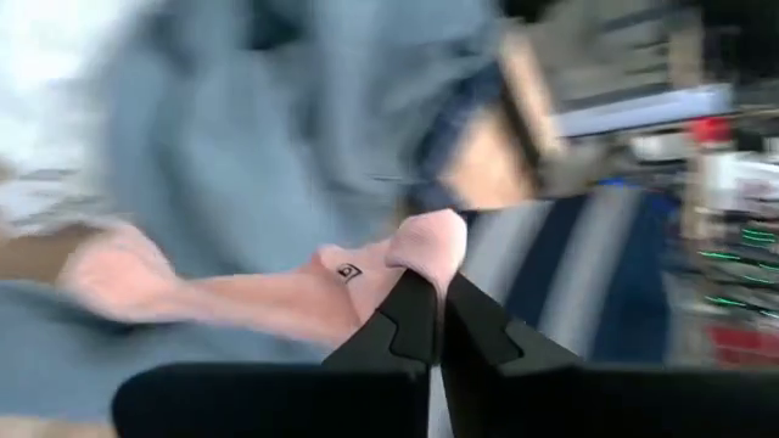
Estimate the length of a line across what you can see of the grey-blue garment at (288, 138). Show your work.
Real size ≈ 29.2 cm
Opposite edges: (108, 138), (421, 138)
Size in pixels = 421 - 108 = 313 px
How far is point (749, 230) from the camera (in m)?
2.62
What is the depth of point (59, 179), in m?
0.26
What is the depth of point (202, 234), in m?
0.29
